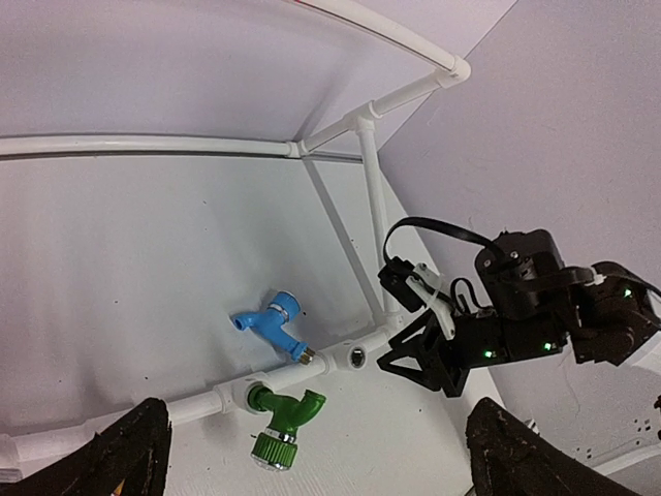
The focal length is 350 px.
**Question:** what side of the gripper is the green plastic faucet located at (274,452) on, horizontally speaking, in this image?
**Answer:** left

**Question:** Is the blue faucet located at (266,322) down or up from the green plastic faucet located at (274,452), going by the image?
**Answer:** up

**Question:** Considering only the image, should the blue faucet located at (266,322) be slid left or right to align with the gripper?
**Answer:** right

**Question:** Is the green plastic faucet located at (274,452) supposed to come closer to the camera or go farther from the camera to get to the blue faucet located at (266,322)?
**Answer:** farther

